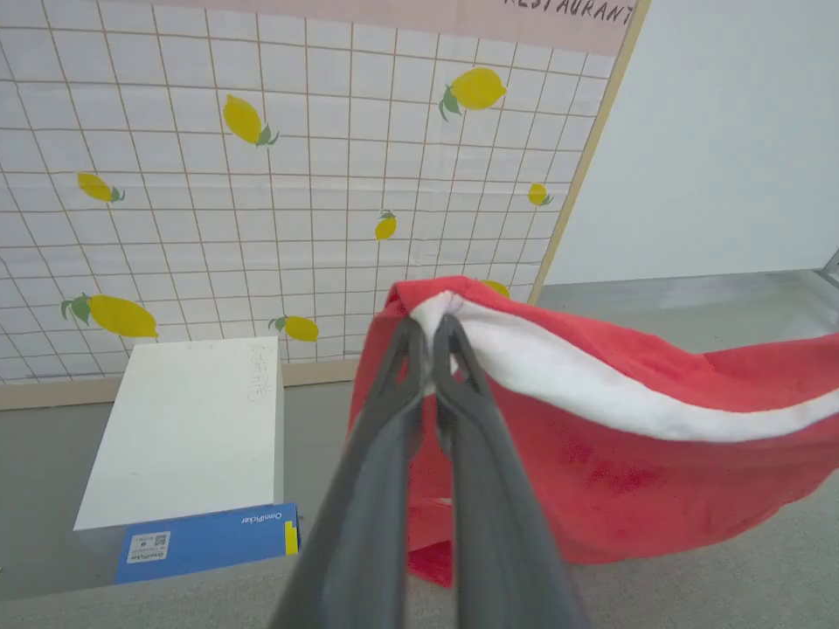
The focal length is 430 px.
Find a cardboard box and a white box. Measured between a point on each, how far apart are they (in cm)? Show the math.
Cardboard box: at (215, 540), depth ≈ 46.6 cm
White box: at (188, 461), depth ≈ 54.0 cm
Difference in the image plane ≈ 9.1 cm
Depth difference = 54.0 − 46.6 = 7.4 cm
Total distance = √(difference in the image plane² + depth difference²) = √(9.1² + 7.4²) = 11.7 cm
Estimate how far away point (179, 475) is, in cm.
52.5
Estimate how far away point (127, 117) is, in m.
0.462
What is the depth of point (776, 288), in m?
1.342
